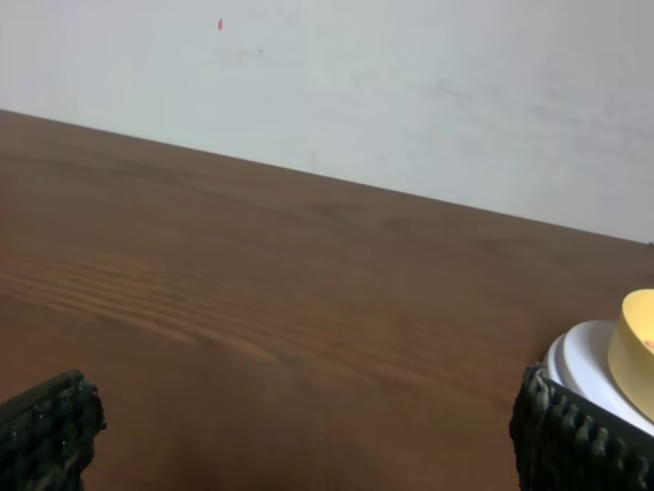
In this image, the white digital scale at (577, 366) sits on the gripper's right.
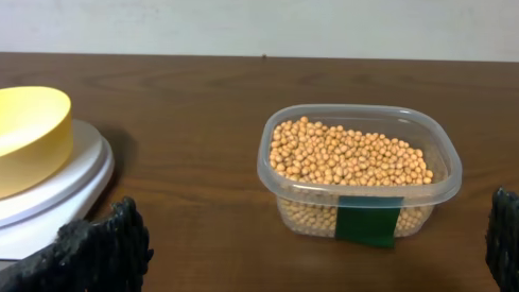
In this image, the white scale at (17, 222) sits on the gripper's left.
